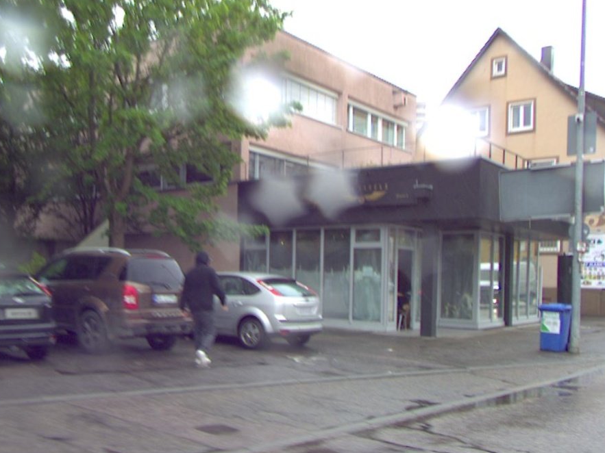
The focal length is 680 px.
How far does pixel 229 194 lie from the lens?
21.8 meters

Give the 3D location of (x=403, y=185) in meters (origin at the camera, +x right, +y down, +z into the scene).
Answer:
(2.49, -0.99, 18.54)

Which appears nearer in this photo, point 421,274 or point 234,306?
point 234,306

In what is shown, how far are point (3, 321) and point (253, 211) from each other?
1243 centimetres

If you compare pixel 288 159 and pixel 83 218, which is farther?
pixel 288 159

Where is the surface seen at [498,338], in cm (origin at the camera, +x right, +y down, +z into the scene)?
(486, 278, 1845)

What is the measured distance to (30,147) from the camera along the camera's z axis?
2187 centimetres

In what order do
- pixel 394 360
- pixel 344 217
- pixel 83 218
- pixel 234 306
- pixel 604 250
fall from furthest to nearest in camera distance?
pixel 604 250
pixel 83 218
pixel 344 217
pixel 234 306
pixel 394 360

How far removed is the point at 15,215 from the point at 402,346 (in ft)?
57.0

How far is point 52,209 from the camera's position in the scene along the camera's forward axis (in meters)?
23.6

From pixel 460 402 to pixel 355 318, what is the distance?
33.4 feet

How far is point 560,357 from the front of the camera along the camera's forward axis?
49.3 ft

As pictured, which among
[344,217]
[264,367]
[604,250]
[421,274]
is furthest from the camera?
[604,250]

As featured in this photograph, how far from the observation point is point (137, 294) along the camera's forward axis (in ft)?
36.1

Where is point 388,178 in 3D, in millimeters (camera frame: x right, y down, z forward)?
(2163, -1165, 18738)

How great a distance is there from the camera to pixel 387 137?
1232 inches

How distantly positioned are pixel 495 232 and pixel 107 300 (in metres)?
14.8

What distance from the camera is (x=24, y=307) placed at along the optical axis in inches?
377

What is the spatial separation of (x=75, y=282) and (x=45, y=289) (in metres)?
1.44

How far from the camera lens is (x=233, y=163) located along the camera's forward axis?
22.0 m

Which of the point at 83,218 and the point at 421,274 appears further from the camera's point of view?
the point at 83,218

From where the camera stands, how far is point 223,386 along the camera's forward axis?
9171 mm

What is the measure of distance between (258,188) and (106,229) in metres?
5.10
